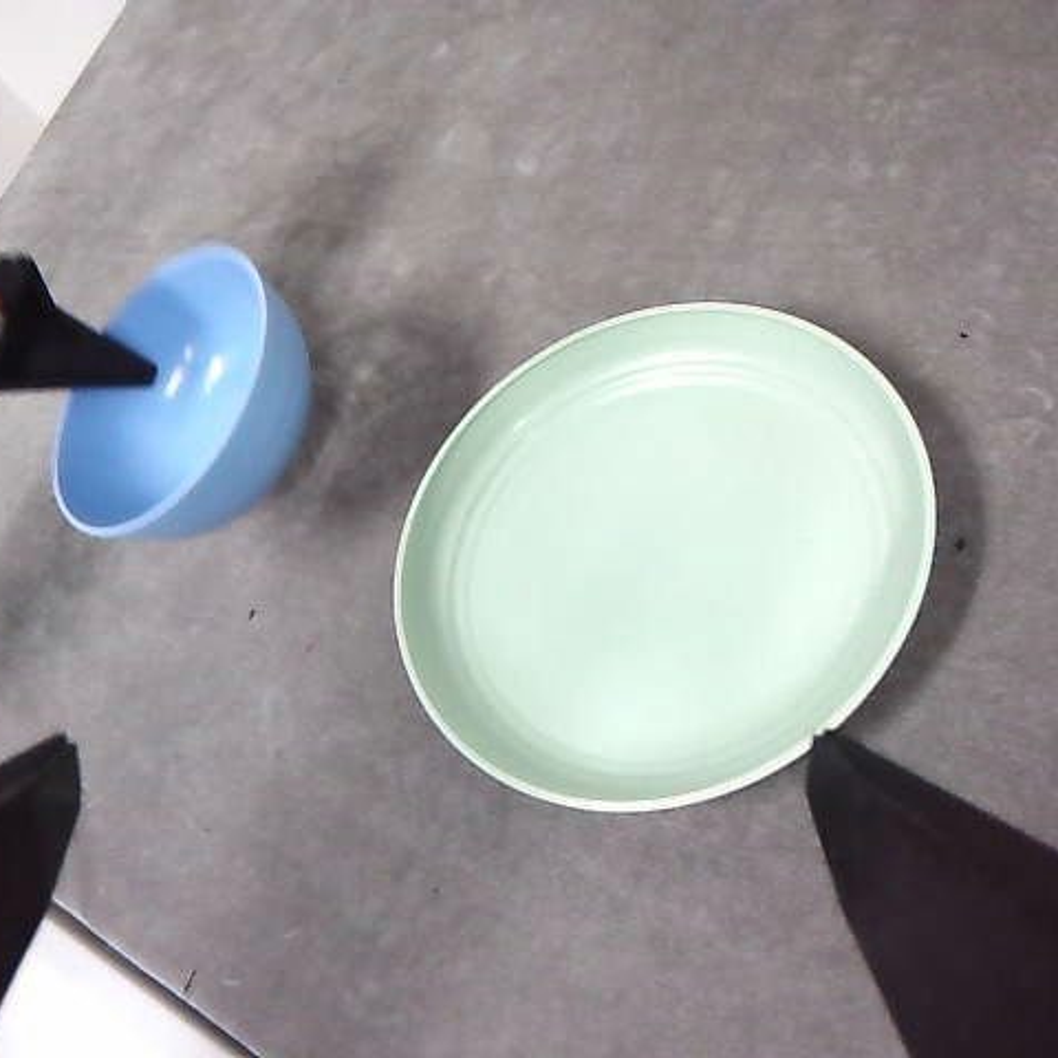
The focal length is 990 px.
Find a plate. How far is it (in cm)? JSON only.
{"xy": [668, 541], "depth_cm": 37.0}
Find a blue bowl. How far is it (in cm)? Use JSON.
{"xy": [173, 457], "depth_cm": 48.9}
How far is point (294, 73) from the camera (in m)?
0.670
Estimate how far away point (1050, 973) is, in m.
0.080
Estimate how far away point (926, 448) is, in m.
0.344
